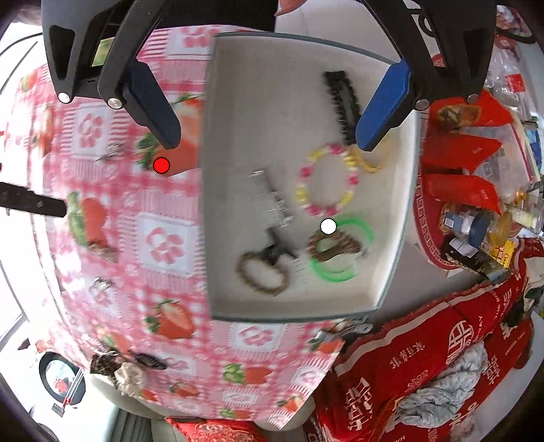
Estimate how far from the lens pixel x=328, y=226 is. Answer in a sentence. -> The estimated depth of pixel x=328, y=226 from the camera is 21.3 centimeters.
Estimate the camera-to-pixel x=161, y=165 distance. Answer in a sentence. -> The camera sees pixel x=161, y=165 at a depth of 19.5 centimeters.
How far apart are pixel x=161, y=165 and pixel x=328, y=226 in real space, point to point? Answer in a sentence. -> As the crow flies, pixel x=161, y=165 to pixel x=328, y=226 is 18.6 centimeters.
